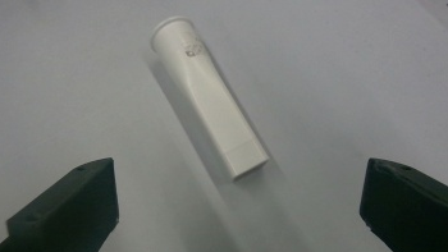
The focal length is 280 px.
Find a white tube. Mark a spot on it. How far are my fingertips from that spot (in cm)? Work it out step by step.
Where the fingertips would meet: at (236, 174), depth ≈ 11.2 cm
White tube: at (178, 46), depth ≈ 15.0 cm
Ahead = object depth - fingertip depth = 15.0 - 11.2 = 3.8 cm
Right of the fingertips ≈ -2.8 cm
Down from the fingertips ≈ -6.6 cm
Distance = √(ahead² + right² + down²) = √(3.8² + (-2.8)² + (-6.6)²) = 8.1 cm
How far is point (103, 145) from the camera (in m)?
0.153
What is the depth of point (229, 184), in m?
0.144
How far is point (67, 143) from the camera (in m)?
0.155
